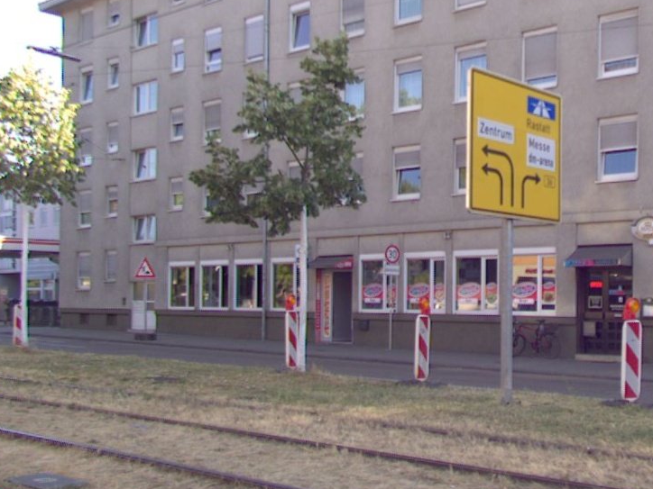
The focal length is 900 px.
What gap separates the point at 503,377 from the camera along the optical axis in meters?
20.6

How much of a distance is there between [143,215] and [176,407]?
26.7 meters

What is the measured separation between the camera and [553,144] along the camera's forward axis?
12359mm

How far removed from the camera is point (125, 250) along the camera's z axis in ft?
131

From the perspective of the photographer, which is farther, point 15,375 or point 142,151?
point 142,151

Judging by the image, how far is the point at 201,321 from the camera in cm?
3581

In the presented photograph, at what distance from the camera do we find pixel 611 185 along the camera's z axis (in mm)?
22729

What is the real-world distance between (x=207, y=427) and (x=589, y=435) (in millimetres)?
4470

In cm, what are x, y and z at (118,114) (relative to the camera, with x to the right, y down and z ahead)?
(-859, -532, 4066)

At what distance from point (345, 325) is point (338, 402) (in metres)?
19.2

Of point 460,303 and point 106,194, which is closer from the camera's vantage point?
point 460,303

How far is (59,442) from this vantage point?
10.1 meters

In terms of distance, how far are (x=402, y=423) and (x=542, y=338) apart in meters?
14.1

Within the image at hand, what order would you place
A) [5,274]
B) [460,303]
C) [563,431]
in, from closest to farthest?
[563,431], [460,303], [5,274]

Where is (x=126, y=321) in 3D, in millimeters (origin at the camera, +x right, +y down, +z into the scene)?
(-8203, 3191, 39668)

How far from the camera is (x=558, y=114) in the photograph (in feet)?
40.4

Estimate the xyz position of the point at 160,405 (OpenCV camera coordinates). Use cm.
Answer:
(-229, 224, 1327)

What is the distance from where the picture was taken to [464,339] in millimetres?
26225

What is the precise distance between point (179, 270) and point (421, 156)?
13.3m

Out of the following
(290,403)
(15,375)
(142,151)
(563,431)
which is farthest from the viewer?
(142,151)

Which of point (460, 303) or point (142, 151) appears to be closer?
point (460, 303)

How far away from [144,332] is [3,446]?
2933 cm

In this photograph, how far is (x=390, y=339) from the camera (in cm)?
2817
